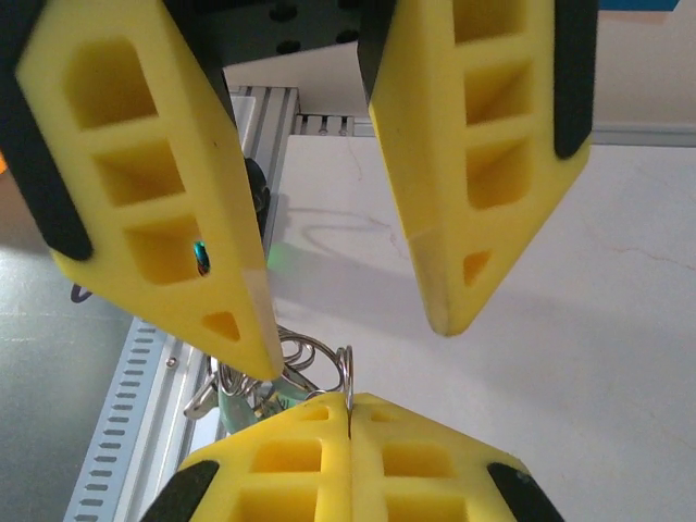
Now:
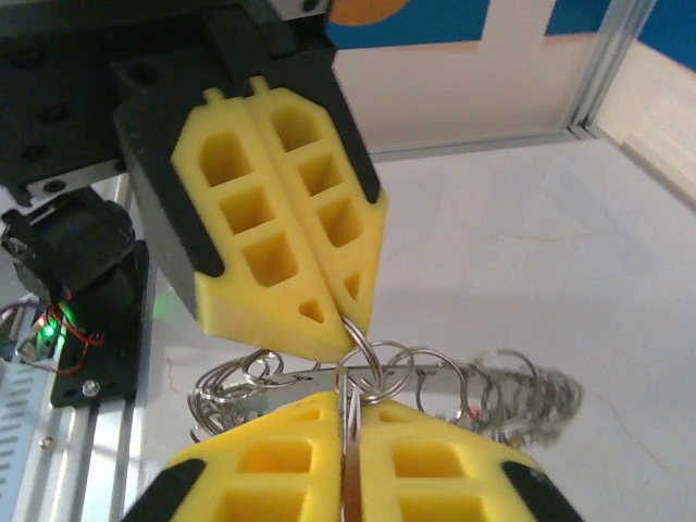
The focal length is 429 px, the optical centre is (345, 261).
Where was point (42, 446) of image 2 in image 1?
[168, 364]
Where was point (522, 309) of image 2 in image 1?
[637, 339]
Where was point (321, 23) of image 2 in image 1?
moved
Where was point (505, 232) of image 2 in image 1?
[637, 248]
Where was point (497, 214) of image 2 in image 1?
[633, 225]
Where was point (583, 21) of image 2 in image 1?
out of view
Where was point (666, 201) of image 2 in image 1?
out of view
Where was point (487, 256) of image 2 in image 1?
[611, 271]
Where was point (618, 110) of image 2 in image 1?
out of view
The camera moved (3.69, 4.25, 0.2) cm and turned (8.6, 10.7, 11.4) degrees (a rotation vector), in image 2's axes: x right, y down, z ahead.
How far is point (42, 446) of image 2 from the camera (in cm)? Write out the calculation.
Match in image 1: (168, 364)
Lens distortion: small
With the camera's turn undone = (168, 364) rotated by (-8.6, -10.7, -11.4) degrees = (87, 498)
Disparity in y = 498 - 446 = 52 px
Pixels from centre = 498 - 261 = 237 px
Depth = (focal length · move down - pixels from centre · move ahead) / disparity = (429 · 4.25 - 237 · 0.2) / 52 = (1823.25 - 47.4) / 52 = 1775.85 / 52 = 34.2 cm
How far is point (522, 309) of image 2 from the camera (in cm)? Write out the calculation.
Match in image 1: (637, 339)
Lens distortion: small
With the camera's turn undone = (637, 339) rotated by (-8.6, -10.7, -11.4) degrees = (553, 348)
Disparity in y = 348 - 309 = 39 px
Pixels from centre = 348 - 261 = 87 px
Depth = (focal length · move down - pixels from centre · move ahead) / disparity = (429 · 4.25 - 87 · 0.2) / 39 = (1823.25 - 17.4) / 39 = 1805.85 / 39 = 46.3 cm
